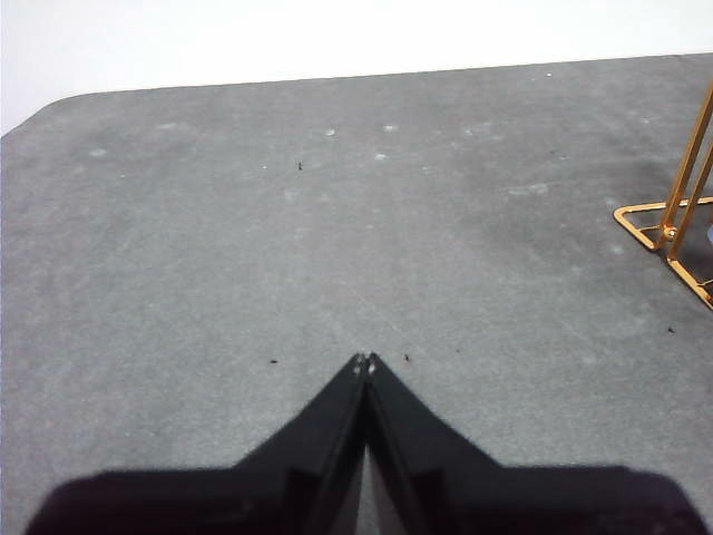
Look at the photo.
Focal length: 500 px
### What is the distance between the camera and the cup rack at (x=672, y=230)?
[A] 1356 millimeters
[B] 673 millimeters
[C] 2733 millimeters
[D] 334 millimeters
D

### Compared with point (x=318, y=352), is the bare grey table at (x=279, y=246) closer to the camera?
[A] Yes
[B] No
B

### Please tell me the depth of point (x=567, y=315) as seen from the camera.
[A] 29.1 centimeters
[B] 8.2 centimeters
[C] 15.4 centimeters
A

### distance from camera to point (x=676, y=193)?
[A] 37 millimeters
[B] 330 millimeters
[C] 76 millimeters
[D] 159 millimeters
B

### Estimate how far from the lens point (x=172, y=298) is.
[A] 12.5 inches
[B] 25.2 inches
A

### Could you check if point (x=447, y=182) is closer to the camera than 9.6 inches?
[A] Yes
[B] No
B

